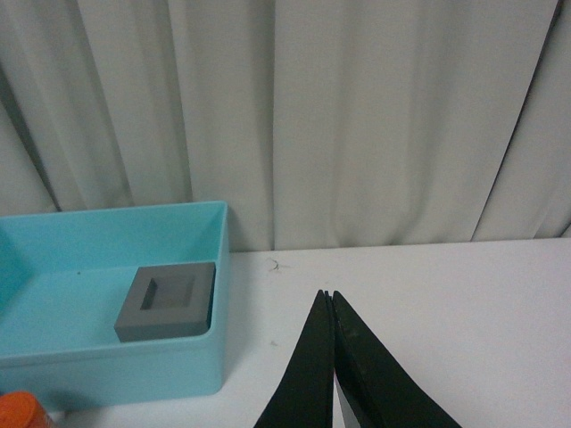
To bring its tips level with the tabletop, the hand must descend 11.2 inches.
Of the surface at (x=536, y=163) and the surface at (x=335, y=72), the surface at (x=335, y=72) is higher.
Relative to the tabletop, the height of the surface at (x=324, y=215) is 2.8 inches.
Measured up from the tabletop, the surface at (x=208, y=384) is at 0.9 inches.
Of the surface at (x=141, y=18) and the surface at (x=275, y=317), the surface at (x=141, y=18) is higher.
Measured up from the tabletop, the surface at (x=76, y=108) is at 9.5 inches.
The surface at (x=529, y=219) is 2.0 inches above the tabletop.
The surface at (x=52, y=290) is 0.0 inches above the tabletop.
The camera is 14.1 inches above the tabletop.
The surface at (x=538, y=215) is 2.3 inches above the tabletop.
